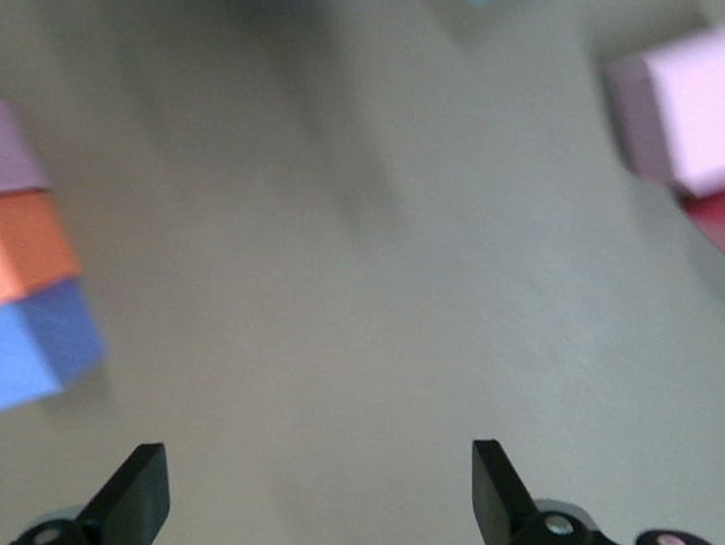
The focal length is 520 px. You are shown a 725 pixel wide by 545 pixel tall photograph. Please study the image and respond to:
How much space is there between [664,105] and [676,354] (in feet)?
0.556

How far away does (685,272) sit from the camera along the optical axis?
323 millimetres

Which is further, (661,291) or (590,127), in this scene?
(661,291)

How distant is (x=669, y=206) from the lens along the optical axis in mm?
314

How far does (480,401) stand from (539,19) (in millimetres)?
242

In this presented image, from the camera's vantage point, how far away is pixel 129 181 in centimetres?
33.5

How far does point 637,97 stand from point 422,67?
0.118 m

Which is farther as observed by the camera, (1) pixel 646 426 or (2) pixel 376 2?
(1) pixel 646 426

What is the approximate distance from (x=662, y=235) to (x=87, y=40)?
0.376 metres

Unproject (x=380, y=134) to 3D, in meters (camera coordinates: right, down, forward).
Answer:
(0.011, -0.084, 0.314)

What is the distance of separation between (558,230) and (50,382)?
1.077 ft

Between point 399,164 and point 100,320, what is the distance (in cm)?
23.7

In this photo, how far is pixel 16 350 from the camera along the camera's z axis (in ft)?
1.009

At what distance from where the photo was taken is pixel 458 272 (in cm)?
33.4

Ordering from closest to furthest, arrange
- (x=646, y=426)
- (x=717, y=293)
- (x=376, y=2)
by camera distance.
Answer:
(x=376, y=2) < (x=717, y=293) < (x=646, y=426)

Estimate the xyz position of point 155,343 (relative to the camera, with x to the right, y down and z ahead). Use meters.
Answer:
(-0.147, 0.050, 0.366)

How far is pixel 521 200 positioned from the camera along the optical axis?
12.56 inches

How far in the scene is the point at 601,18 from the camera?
289 millimetres

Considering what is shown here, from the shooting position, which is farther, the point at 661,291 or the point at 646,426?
the point at 646,426

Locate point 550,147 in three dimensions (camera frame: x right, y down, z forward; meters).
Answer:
(0.113, -0.075, 0.310)

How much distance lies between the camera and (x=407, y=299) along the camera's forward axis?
1.119 feet

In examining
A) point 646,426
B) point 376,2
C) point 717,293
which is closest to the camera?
point 376,2

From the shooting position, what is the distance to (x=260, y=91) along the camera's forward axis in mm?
314
